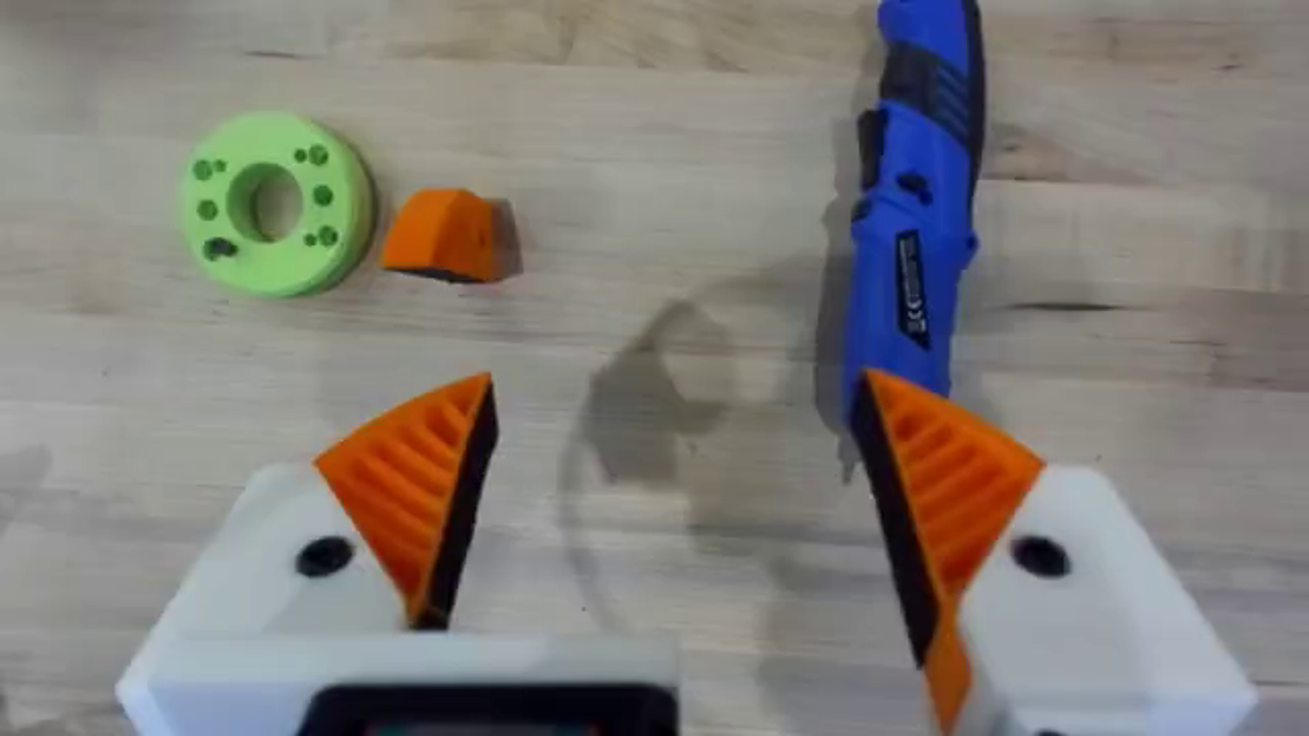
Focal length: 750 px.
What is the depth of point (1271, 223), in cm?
35.0
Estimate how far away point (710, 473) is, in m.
0.369
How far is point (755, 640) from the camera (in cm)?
37.0
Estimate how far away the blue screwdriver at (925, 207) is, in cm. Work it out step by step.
Physical span ≈ 4.9 cm
Edges: (856, 203), (973, 211)
Span in the image = √((973 - 856)² + (211 - 203)²) = 117 px
Depth = focal length · physical span / span in the image = 750 · 4.9 / 117 = 31.4 cm
